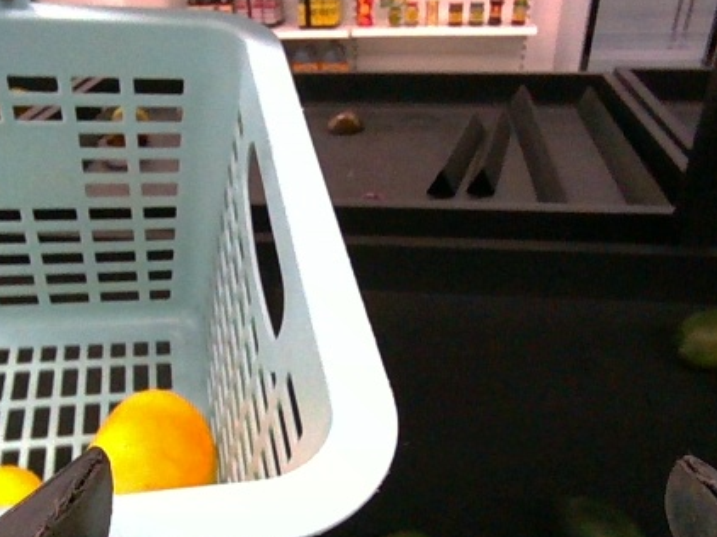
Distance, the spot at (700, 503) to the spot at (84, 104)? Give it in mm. 329
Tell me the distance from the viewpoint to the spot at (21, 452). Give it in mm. 347
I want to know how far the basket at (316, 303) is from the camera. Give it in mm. 208
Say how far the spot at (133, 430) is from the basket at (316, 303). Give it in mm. 150
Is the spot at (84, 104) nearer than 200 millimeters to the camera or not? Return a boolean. False
